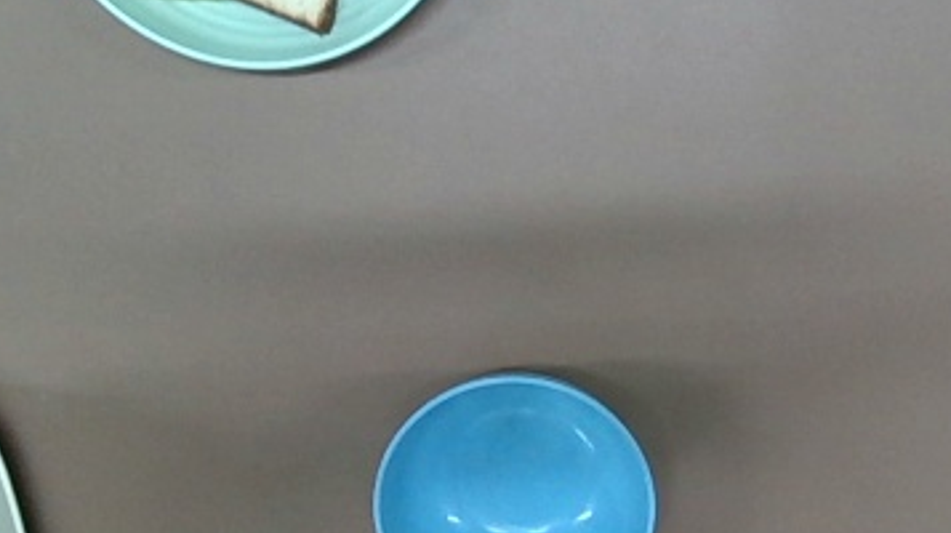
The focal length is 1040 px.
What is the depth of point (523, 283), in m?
0.514
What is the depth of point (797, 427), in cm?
53.8
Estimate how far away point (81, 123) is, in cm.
48.8
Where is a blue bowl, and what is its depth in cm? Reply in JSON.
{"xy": [515, 505], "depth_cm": 54.4}
